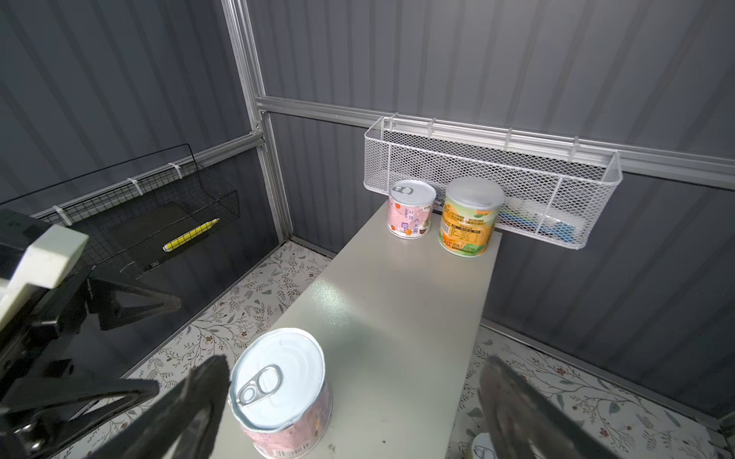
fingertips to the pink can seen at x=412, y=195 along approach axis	321mm.
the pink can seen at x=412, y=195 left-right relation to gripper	Right.
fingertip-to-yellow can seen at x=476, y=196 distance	312mm.
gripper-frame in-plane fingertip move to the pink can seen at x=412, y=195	Right: 96mm / down: 58mm.
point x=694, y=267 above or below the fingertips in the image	Above.
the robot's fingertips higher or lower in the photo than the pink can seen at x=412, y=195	Lower.
